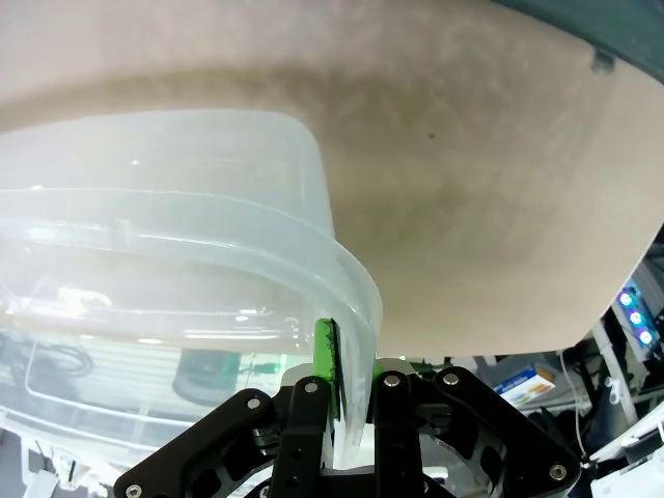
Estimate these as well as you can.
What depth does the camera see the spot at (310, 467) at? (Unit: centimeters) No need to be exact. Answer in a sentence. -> The spot at (310, 467) has a depth from the camera of 8 cm.
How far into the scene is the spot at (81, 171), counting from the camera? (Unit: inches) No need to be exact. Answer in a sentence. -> The camera sees the spot at (81, 171) at a depth of 6 in.
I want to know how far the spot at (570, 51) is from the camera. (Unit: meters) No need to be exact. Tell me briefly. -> The spot at (570, 51) sits 0.12 m from the camera.
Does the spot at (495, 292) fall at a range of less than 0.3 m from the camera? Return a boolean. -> True
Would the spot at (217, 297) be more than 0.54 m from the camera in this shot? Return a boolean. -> False
